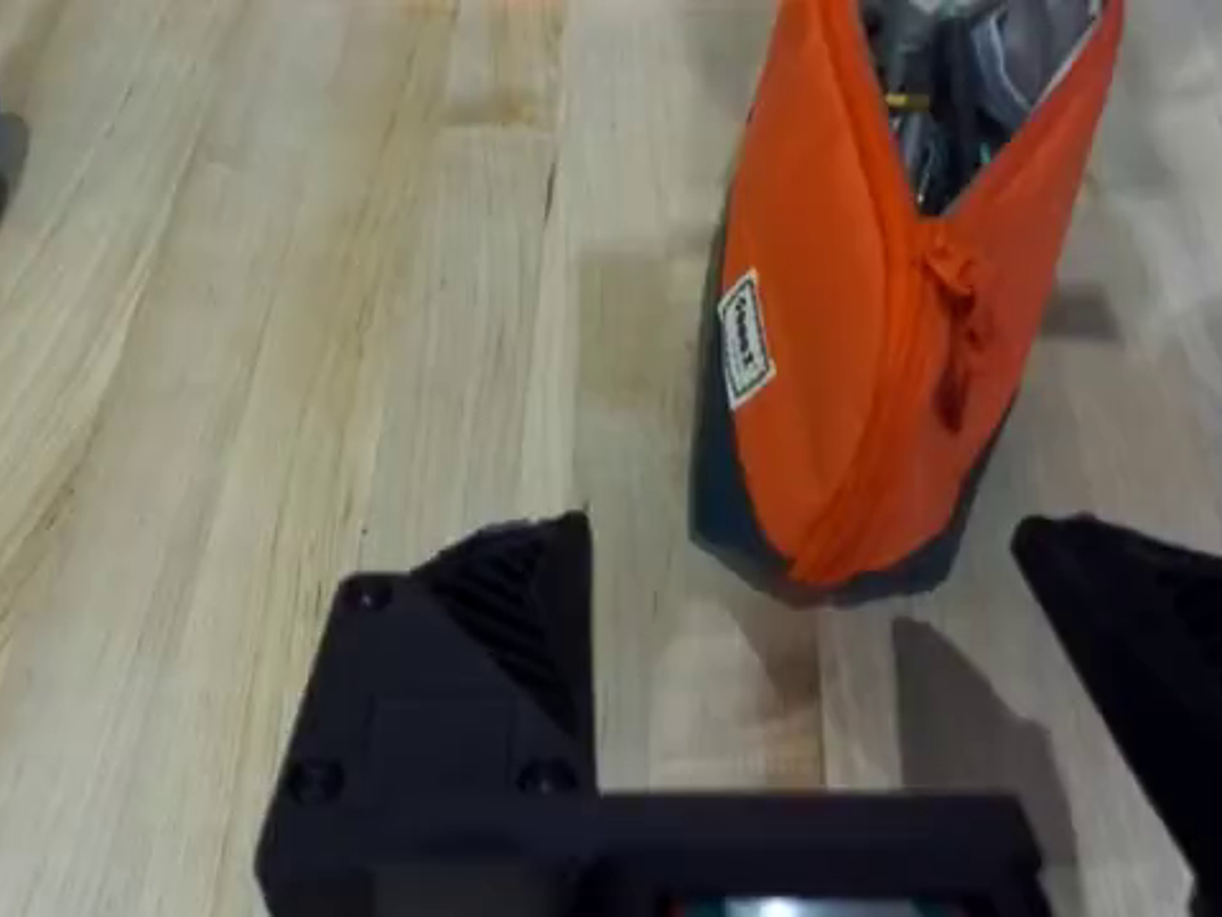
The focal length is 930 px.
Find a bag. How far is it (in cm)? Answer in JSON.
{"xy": [871, 322], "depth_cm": 21.8}
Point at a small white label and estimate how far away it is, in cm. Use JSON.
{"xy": [747, 360], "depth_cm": 26.5}
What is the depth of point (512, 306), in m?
0.32
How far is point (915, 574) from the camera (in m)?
0.28
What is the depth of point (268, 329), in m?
0.32
